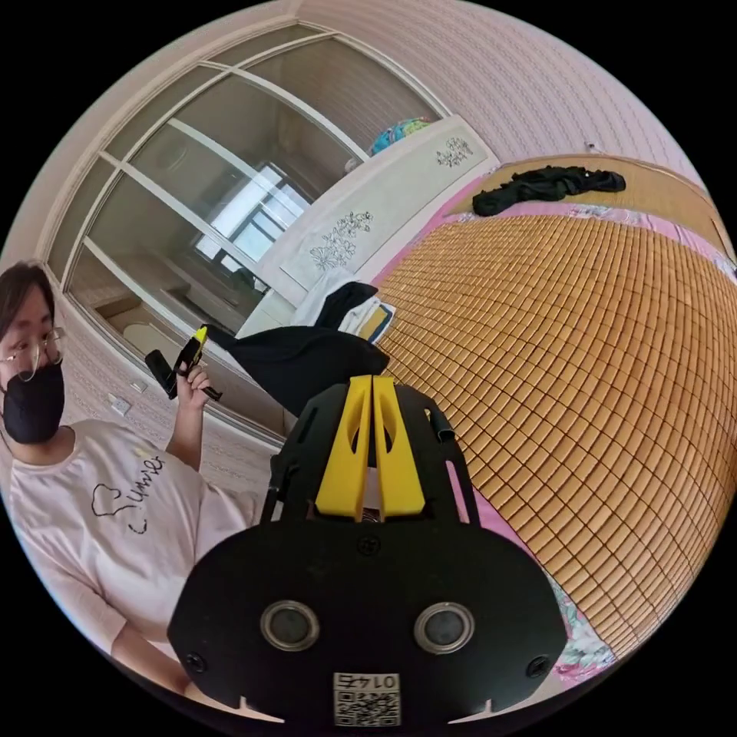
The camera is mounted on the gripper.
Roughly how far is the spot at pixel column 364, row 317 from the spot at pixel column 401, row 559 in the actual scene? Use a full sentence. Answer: The Euclidean distance from the spot at pixel column 364, row 317 to the spot at pixel column 401, row 559 measures 653 mm.
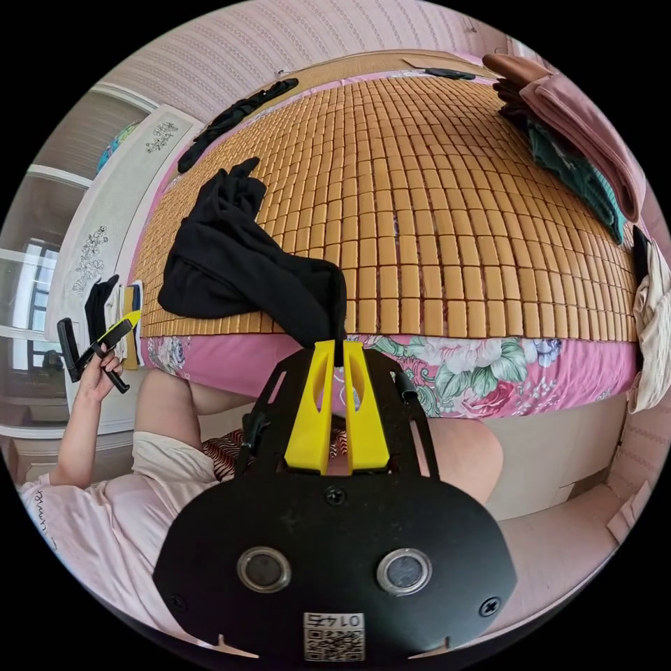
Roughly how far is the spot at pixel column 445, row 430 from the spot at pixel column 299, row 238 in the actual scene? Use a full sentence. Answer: The Euclidean distance from the spot at pixel column 445, row 430 to the spot at pixel column 299, row 238 measures 318 mm.
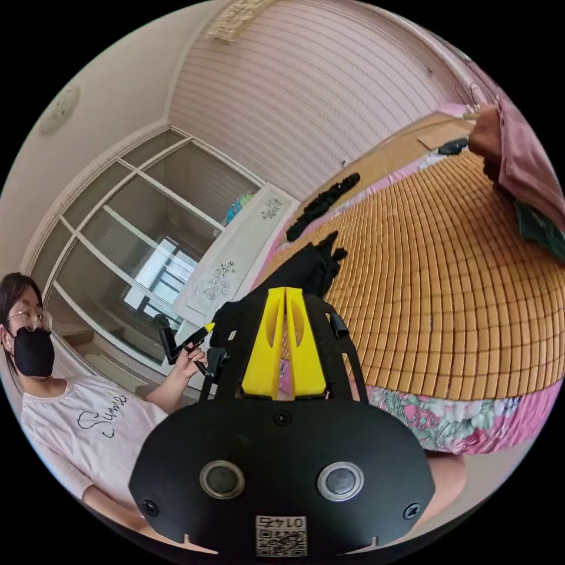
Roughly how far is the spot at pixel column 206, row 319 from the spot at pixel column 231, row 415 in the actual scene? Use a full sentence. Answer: The Euclidean distance from the spot at pixel column 206, row 319 to the spot at pixel column 231, row 415 measures 1521 mm.
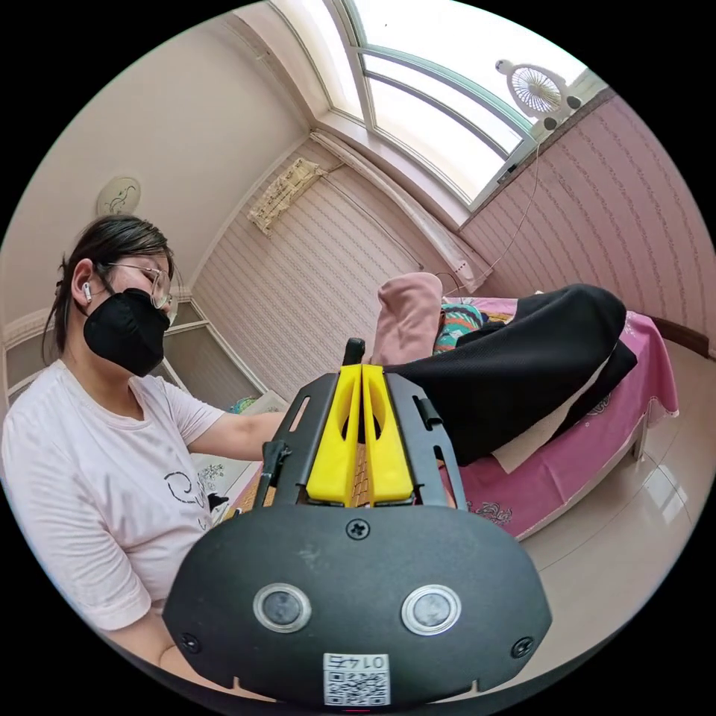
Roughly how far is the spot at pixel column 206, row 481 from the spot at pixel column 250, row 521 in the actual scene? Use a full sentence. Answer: The Euclidean distance from the spot at pixel column 206, row 481 to the spot at pixel column 250, row 521 measures 2109 mm.
